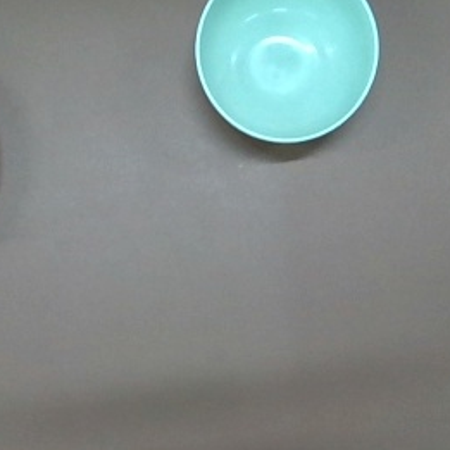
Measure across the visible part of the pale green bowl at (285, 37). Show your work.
Real size ≈ 13.6 cm
Edges: (195, 49), (378, 49)
Size in pixels = 378 − 195 = 183 px
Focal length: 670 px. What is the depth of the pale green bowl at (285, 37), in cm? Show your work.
Depth = focal length × real size / size in pixels = 670 × 13.6 / 183 = 49.8 cm
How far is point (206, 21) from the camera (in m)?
0.496
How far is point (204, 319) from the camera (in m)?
0.563
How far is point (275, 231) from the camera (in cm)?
55.5
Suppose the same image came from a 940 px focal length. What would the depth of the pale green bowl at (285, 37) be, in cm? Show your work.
Depth = focal length × real size / size in pixels = 940 × 13.6 / 183 = 69.9 cm
